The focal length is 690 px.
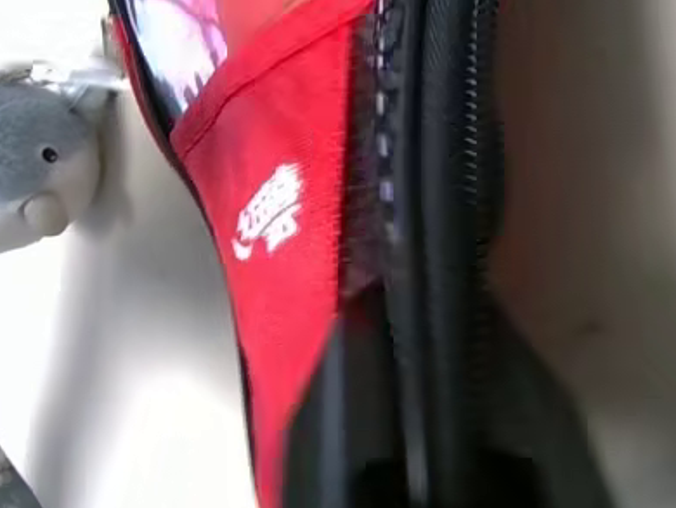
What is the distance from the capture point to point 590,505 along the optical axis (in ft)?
0.268

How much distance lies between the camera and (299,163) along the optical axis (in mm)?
127

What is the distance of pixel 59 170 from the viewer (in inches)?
10.94

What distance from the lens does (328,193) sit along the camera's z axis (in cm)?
12.0

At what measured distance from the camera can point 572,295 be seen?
13.4 cm

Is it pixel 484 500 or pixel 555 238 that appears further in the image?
pixel 555 238

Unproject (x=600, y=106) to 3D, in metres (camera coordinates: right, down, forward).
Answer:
(0.051, -0.029, 0.127)

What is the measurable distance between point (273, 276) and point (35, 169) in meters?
0.177

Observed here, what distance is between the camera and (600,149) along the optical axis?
0.128 meters

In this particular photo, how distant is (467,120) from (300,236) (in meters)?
0.043

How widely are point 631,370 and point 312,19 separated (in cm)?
8.8

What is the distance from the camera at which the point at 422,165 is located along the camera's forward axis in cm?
9.3

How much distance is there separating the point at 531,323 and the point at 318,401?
2.55 inches

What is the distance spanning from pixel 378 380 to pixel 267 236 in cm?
4.9

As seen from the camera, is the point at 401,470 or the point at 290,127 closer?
the point at 401,470

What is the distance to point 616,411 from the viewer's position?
0.128 m

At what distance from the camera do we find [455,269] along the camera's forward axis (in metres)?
0.092

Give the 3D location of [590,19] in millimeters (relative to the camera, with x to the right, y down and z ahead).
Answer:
(49, -46, 128)

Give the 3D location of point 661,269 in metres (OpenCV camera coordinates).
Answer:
(0.060, 0.003, 0.120)
